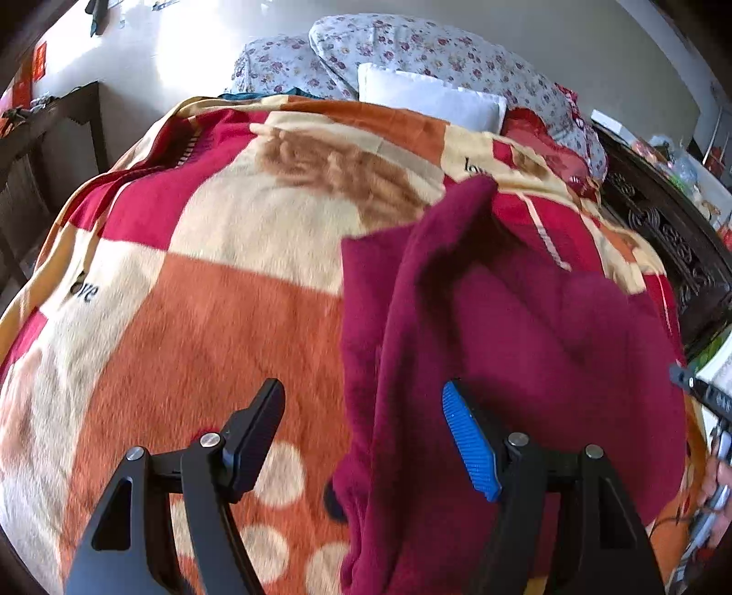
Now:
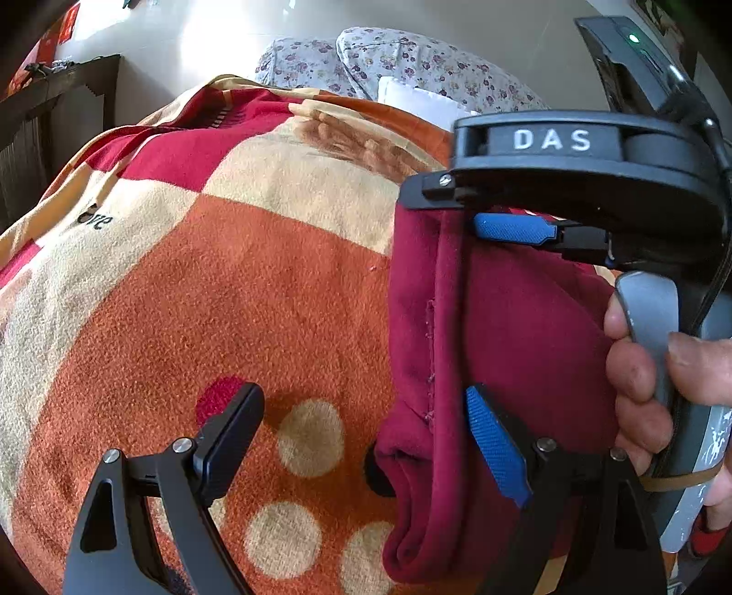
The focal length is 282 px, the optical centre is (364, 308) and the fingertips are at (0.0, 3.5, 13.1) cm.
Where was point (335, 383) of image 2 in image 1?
[296, 427]
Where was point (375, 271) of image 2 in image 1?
[330, 313]
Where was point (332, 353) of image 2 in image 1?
[292, 400]
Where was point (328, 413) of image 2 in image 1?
[291, 453]
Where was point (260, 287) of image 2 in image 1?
[225, 344]
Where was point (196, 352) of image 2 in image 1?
[179, 409]
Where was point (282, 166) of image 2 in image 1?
[234, 213]
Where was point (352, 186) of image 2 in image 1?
[303, 223]
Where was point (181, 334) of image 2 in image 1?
[166, 395]
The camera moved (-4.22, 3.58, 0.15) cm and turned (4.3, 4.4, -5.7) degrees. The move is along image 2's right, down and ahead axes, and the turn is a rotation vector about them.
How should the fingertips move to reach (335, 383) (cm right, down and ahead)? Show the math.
Match in image 1: (296, 427)
Lens distortion: too large to triangulate
Estimated depth ≈ 13.4 cm
Right of the camera = (x − centre x) × depth ÷ focal length = (335 − 364) × 13.4 ÷ 282 = -1.4 cm
Down from the camera = (y − centre y) × depth ÷ focal length = (383 − 308) × 13.4 ÷ 282 = 3.6 cm
From the fingertips = (right, down, depth) − fingertips = (-1.4, 3.6, 13.4) − (0.0, 3.5, 13.1) = (-1.4, 0.1, 0.3) cm
If I closed now, would that point be between the fingertips? yes
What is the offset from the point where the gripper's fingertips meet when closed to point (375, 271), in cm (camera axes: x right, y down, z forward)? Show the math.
Match in image 1: (330, 313)
Lens distortion: small
Without the rotation = (330, 313) rotated by (-4.3, -4.4, 5.7) degrees = (306, 330)
Shift in x = 306 − 375 = -69 px
Pixels from centre = 306 − 364 = -58 px
Depth = (focal length × move right − pixels from centre × move ahead) ÷ shift = (282 × (-4.22) − (-58) × 0.15) ÷ (-69) = (-1190.04 − (-8.7)) ÷ (-69) = -1181.34 ÷ (-69) = 17.1 cm
Right of the camera = (x − centre x) × depth ÷ focal length = (375 − 364) × 17.1 ÷ 282 = 0.7 cm
Down from the camera = (y − centre y) × depth ÷ focal length = (271 − 308) × 17.1 ÷ 282 = -2.2 cm
From the fingertips = (right, down, depth) − fingertips = (0.7, -2.2, 17.1) − (0.0, 3.5, 13.1) = (0.7, -5.7, 4.0) cm
If I closed now, would that point be between the fingertips? no
